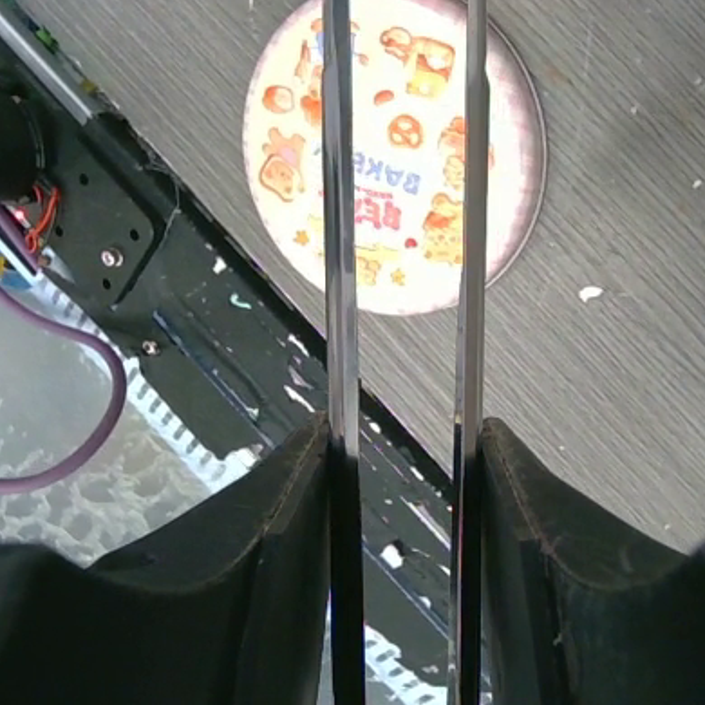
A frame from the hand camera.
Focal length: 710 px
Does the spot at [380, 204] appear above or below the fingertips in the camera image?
above

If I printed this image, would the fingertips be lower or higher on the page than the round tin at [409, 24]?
lower

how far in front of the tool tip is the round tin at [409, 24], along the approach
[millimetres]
175 millimetres

